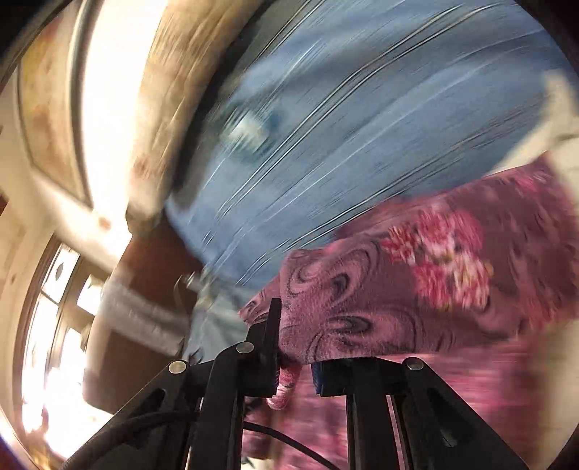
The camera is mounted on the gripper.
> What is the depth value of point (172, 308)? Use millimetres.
758
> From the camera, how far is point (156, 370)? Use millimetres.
633
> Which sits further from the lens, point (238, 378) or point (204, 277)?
point (204, 277)
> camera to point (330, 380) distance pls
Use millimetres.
66
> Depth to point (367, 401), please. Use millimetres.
50
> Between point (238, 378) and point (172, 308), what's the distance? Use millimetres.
854
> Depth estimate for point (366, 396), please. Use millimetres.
51
